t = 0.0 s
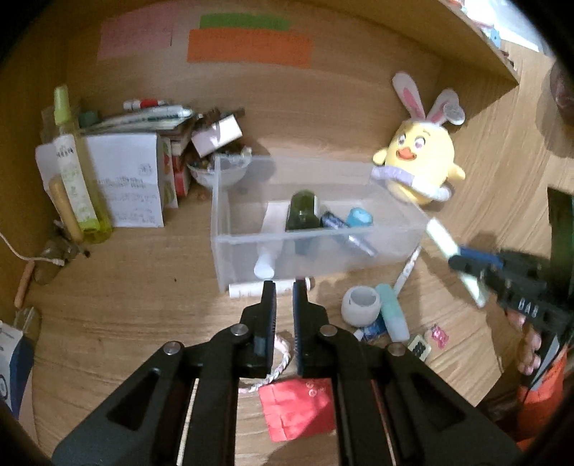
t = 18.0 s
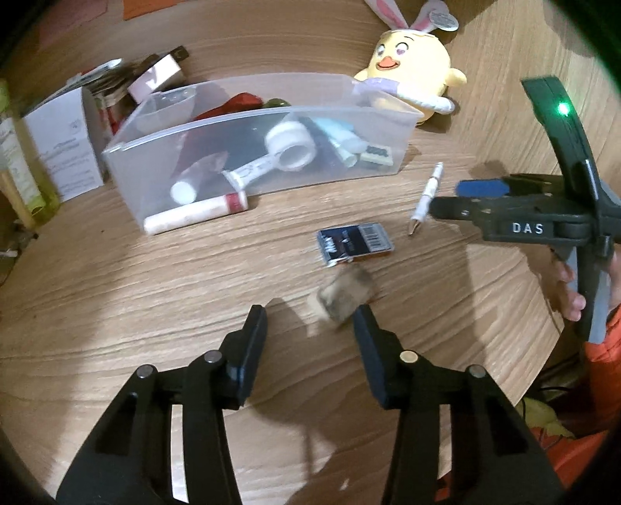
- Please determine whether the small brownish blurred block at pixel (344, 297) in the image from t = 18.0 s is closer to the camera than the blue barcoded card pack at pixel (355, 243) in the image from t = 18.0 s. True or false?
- true
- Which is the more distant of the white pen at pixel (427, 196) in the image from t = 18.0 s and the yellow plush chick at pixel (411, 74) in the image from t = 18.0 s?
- The yellow plush chick, it's more distant.
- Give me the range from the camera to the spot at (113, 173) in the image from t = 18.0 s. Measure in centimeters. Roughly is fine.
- Depth: 11 cm.
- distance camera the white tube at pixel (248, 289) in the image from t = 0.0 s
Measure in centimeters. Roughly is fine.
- Depth: 21 cm.
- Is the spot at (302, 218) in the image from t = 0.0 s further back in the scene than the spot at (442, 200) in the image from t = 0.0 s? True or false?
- false
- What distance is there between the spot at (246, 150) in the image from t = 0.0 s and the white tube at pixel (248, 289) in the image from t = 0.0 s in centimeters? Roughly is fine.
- About 23 cm apart.
